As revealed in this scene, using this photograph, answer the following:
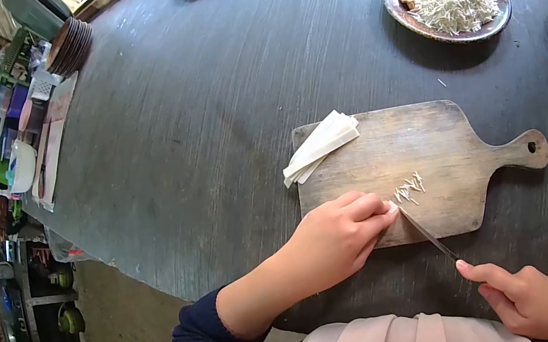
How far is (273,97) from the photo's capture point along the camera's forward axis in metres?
0.400

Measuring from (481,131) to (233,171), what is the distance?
33.4 cm

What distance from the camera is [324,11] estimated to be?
1.286 ft

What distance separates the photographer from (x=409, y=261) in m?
0.293

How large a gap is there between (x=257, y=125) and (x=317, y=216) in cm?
18.1

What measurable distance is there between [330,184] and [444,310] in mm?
208

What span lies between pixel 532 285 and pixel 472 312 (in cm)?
10.9

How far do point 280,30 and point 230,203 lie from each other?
0.278m

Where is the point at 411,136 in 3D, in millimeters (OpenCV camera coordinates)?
(155, -41, 300)

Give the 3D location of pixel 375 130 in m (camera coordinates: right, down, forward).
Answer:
(0.117, -0.049, 0.316)

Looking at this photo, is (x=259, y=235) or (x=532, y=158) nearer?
(x=532, y=158)

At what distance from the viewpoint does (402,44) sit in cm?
33.5

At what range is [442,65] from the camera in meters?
0.307

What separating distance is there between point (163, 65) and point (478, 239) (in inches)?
24.09

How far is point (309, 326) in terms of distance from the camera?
1.062 ft

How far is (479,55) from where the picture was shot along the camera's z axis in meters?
0.285

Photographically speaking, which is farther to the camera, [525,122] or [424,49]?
[424,49]

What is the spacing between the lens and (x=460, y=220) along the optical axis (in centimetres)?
26.3

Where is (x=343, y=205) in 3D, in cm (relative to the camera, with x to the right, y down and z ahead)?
(6.6, 3.3, 26.7)

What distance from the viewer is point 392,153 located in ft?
1.005
